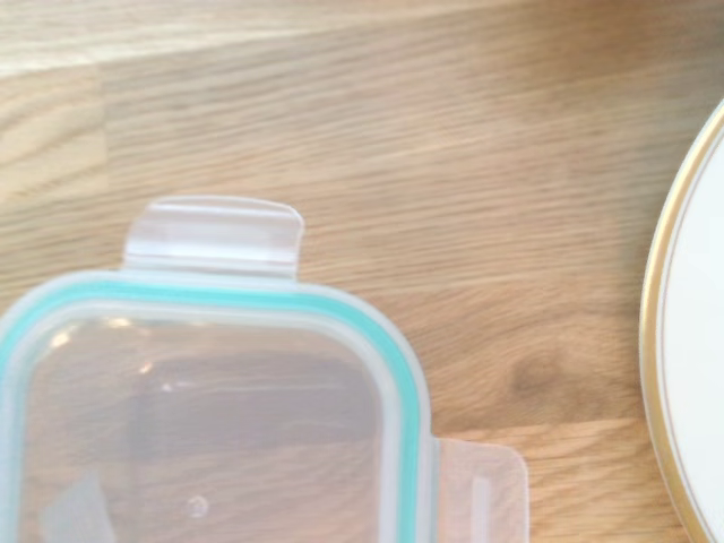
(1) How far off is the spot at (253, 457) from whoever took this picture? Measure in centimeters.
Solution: 24.6 centimeters
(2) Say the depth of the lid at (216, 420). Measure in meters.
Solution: 0.247 meters
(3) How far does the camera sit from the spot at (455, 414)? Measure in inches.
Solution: 9.7 inches
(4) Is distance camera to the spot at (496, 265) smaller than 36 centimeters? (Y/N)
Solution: Y
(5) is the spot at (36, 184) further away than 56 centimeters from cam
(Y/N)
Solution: N
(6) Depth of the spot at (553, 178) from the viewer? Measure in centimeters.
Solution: 24.9 centimeters
